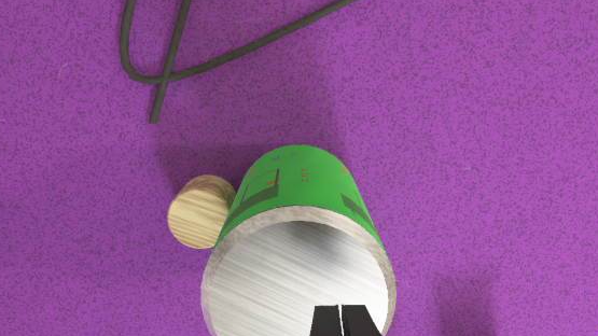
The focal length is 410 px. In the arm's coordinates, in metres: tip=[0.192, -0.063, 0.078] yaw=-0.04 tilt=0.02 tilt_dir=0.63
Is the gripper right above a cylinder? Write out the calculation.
Cylinder: at (200, 211)
Spot straight below the gripper: (336, 291)
Gap right in the image ~ -0.068 m
Gap up in the image ~ 0.000 m
Image right, in the arm's axes = (cos(yaw), sin(yaw)) = (cos(-0.04), sin(-0.04)) = (0.999, -0.040)
Image up, in the arm's axes = (-sin(yaw), cos(yaw)) = (0.040, 0.999)
Move = gap right * image right + gap up * image up = -0.068 * (0.999, -0.040) + 0.000 * (0.040, 0.999) = (-0.068, 0.003) m
Goal = tip + move = (0.192, -0.063) + (-0.068, 0.003) = (0.124, -0.060) m
Distance to move = sqrt((-0.068)**2 + 0.003**2) = 0.068 m
Lined up (within 0.02 m)? 0.068 >= 0.02, so no
